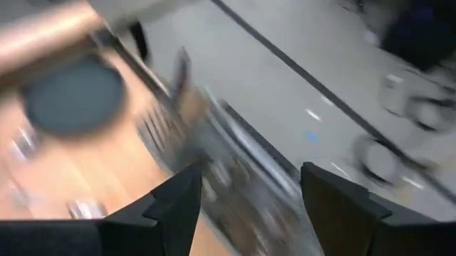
Q1. I want to know the distance between the gripper fingertips and the blurry caddy at (x=235, y=166). Use cm. Round it. Tell me briefly.
A1. About 21 cm from the blurry caddy at (x=235, y=166).

